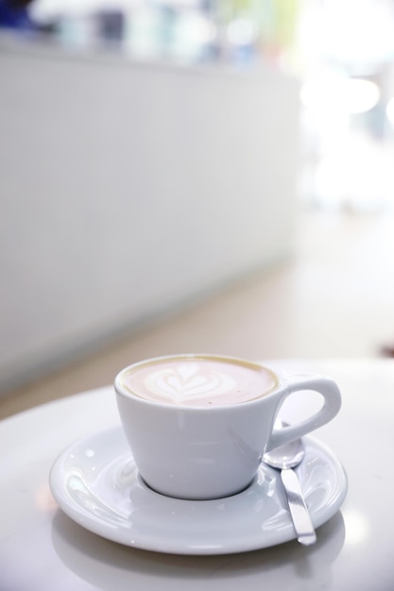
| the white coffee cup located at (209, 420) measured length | 11.5 cm |
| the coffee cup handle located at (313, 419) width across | 2.9 cm |
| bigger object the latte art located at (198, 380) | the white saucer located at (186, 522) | The white saucer |
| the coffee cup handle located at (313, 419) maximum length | 5.2 cm |
